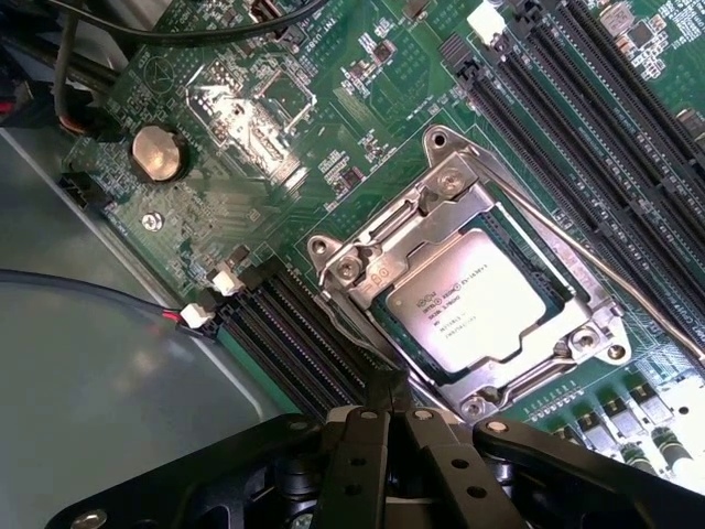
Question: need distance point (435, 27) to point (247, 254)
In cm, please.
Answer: 10.3 centimeters

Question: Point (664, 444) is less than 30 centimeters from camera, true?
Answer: yes

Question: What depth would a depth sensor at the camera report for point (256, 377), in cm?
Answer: 18.4 centimeters

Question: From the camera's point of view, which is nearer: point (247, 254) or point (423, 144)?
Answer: point (423, 144)

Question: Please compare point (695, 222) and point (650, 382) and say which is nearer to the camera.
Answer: point (695, 222)

